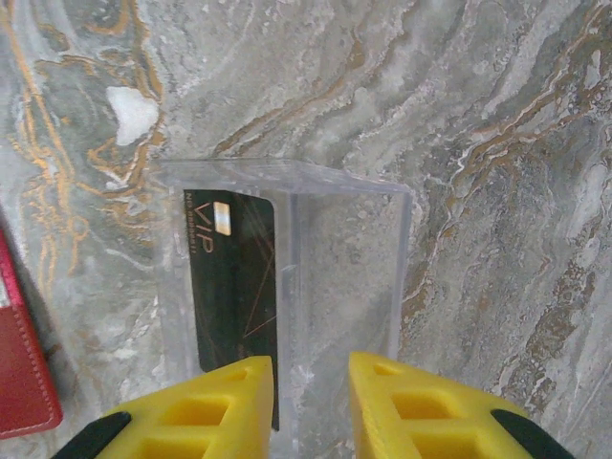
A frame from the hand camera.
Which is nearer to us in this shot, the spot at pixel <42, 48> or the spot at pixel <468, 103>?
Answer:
the spot at pixel <42, 48>
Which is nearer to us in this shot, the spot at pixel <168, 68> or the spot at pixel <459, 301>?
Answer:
the spot at pixel <168, 68>
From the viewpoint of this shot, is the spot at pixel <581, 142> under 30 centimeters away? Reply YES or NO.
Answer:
YES
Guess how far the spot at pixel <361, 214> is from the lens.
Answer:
17.1 centimeters
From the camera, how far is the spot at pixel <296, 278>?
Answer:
17.4 centimeters
